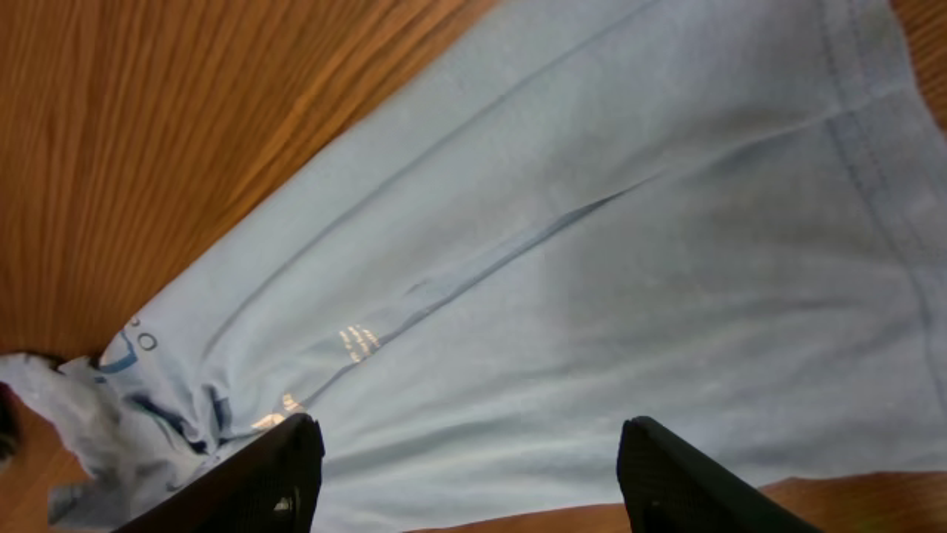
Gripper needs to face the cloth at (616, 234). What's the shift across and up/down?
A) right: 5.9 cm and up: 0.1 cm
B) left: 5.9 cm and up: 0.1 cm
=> A
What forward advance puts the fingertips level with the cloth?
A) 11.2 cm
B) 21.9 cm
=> A
